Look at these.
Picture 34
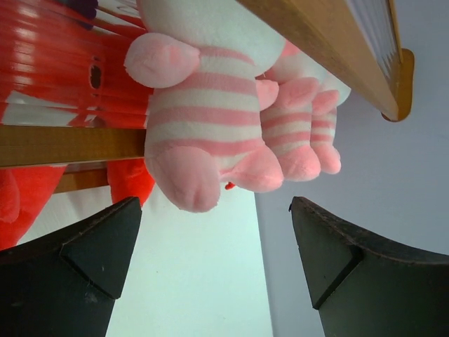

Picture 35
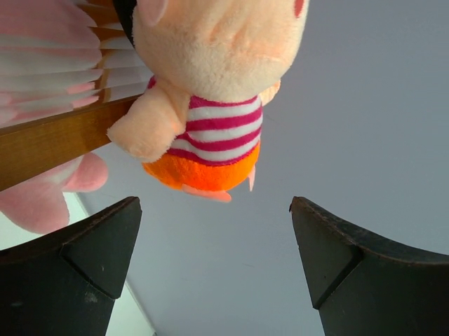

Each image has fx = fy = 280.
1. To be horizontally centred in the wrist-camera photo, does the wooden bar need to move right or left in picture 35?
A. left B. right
B
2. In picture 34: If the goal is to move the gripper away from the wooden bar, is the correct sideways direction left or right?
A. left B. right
A
